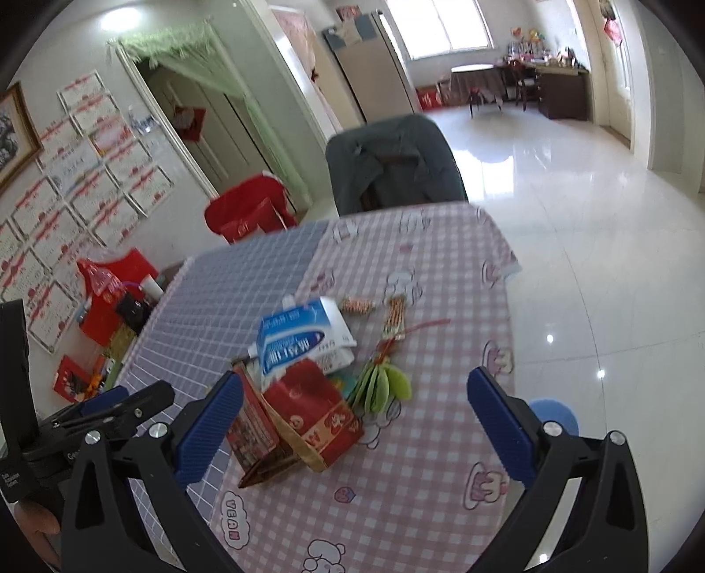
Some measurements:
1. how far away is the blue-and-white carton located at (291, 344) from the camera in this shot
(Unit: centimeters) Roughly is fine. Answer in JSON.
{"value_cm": 36}
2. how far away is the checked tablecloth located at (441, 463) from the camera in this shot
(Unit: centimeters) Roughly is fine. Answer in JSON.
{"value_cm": 25}
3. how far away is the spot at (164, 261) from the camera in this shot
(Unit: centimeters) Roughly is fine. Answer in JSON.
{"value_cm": 115}
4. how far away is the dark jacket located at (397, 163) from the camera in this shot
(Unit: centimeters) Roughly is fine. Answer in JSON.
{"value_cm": 103}
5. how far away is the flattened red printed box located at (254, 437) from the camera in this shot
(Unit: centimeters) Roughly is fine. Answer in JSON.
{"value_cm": 32}
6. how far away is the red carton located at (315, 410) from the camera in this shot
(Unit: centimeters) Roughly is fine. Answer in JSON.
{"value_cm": 28}
